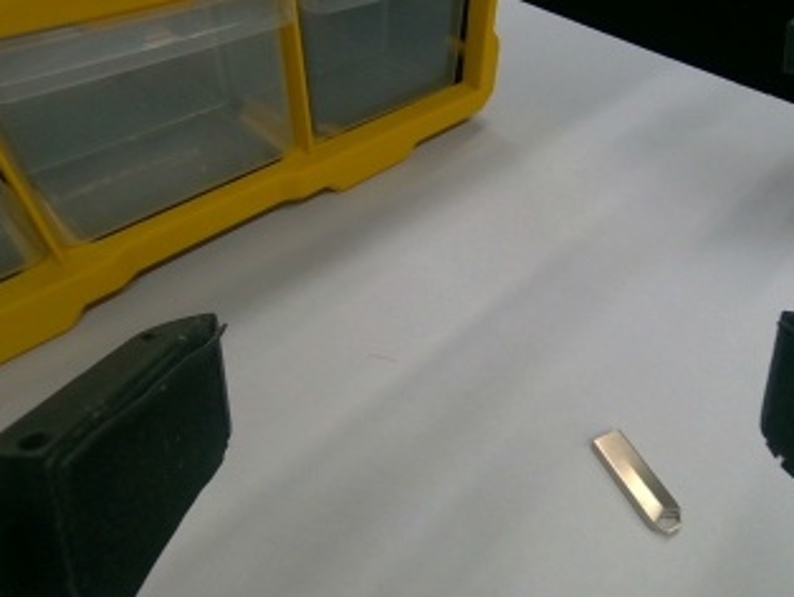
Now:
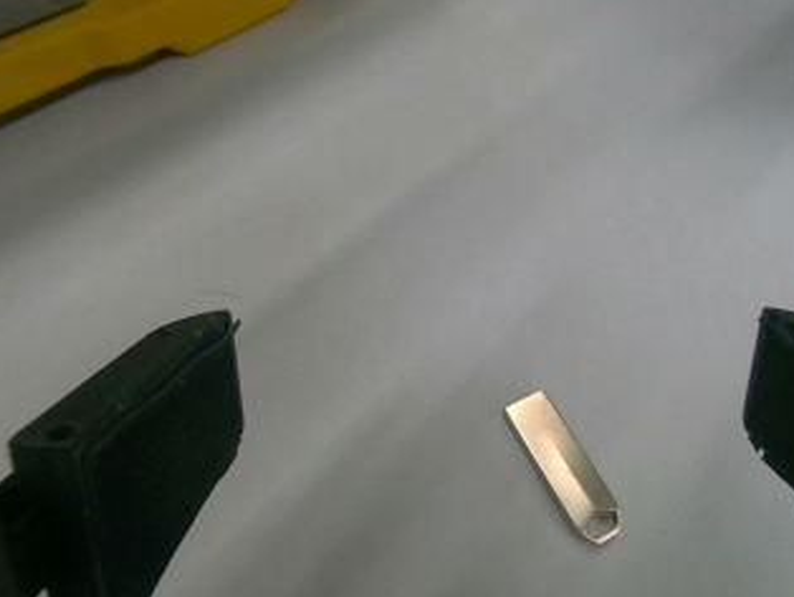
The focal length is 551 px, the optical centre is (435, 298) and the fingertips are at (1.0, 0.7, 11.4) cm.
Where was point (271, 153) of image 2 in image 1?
[406, 261]
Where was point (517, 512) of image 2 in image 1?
[605, 511]
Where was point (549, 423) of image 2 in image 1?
[625, 451]
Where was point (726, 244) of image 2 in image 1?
[742, 333]
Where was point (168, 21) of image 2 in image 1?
[333, 170]
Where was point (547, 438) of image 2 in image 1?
[625, 461]
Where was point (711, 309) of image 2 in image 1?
[735, 379]
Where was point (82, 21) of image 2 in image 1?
[280, 171]
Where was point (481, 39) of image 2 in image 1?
[546, 185]
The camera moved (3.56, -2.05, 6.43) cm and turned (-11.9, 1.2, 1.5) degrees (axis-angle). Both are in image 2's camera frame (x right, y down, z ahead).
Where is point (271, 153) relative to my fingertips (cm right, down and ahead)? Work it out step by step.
Same point in image 1: (406, 261)
Lens distortion: small
With the camera's turn undone = (406, 261) rotated by (11.9, -1.2, -1.5) degrees = (391, 144)
Parallax in x = 391 - 271 = 120 px
Pixels from centre = 391 - 435 = -44 px
Depth = (focal length · move right - pixels from centre · move ahead) / parallax = (551 · 3.56 - (-44) · 6.43) / 120 = (1961.56 - (-282.92)) / 120 = 2244.48 / 120 = 18.7 cm
Right of the camera = (x - centre x) · depth / focal length = (271 - 435) · 18.7 / 551 = -5.6 cm
Down from the camera = (y - centre y) · depth / focal length = (153 - 298) · 18.7 / 551 = -4.9 cm
Offset = (right, down, depth) - fingertips = (-5.6, -4.9, 18.7) - (1.0, 0.7, 11.4) = (-6.6, -5.6, 7.3) cm
Would closing now pinch that exact spot? no
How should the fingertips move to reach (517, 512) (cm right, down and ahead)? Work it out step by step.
Same point in image 1: (605, 511)
Lens distortion: small
With the camera's turn undone = (605, 511) rotated by (11.9, -1.2, -1.5) degrees = (587, 383)
Parallax in y = 383 - 512 = -129 px
Pixels from centre = 383 - 298 = 85 px
Depth = (focal length · move down - pixels from centre · move ahead) / parallax = (551 · (-2.05) - 85 · 6.43) / (-129) = (-1129.55 - 546.55) / (-129) = -1676.1 / (-129) = 13.0 cm
Right of the camera = (x - centre x) · depth / focal length = (517 - 435) · 13.0 / 551 = 1.9 cm
Down from the camera = (y - centre y) · depth / focal length = (512 - 298) · 13.0 / 551 = 5.0 cm
Offset = (right, down, depth) - fingertips = (1.9, 5.0, 13.0) - (1.0, 0.7, 11.4) = (0.9, 4.3, 1.6) cm
Would closing now pinch that exact spot? no
